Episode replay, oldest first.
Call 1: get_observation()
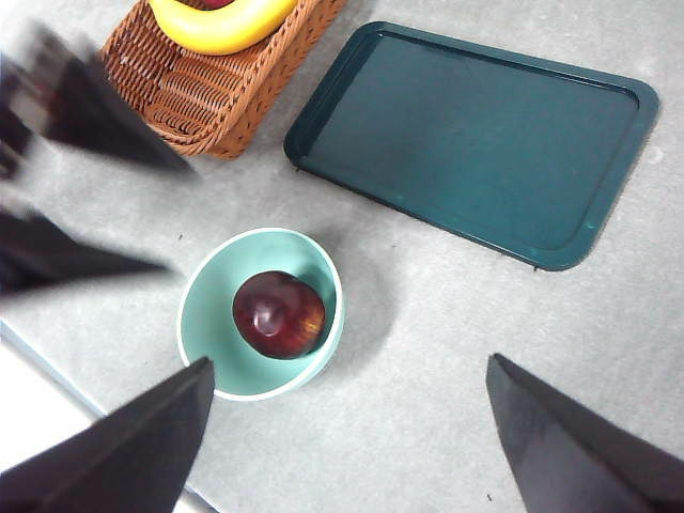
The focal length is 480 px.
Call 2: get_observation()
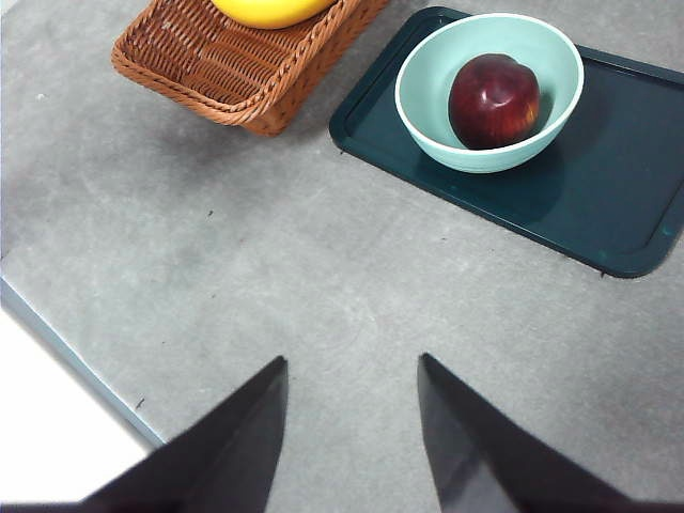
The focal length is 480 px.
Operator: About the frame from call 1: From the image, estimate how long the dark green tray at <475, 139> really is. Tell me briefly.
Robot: Around 10.7 inches, longest side.
